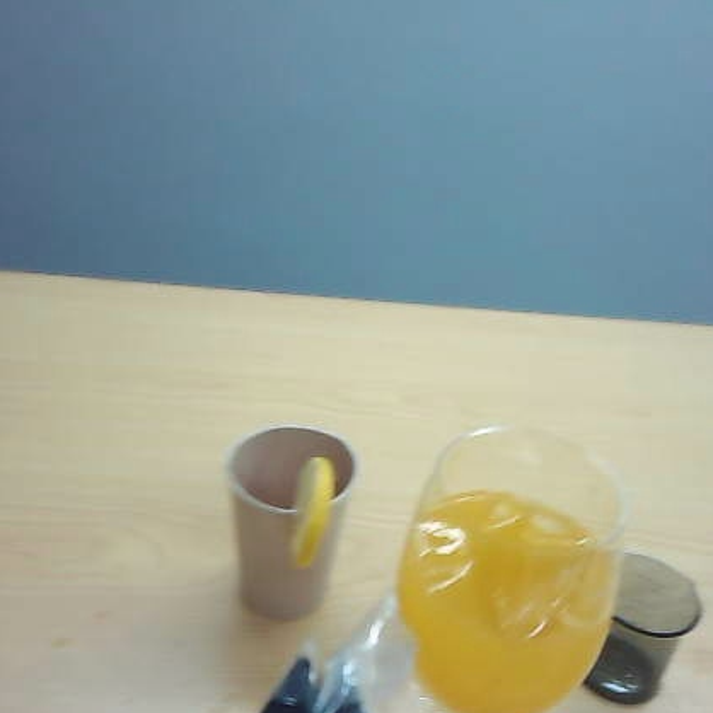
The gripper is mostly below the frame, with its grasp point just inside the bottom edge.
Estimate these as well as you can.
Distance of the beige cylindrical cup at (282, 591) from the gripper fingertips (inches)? 13.6
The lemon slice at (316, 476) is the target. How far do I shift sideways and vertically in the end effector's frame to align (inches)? 1.2 to the left, 5.6 down
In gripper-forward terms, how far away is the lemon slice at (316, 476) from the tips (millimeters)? 239
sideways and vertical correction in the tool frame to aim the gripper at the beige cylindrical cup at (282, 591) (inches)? 2.1 to the left, 9.1 down
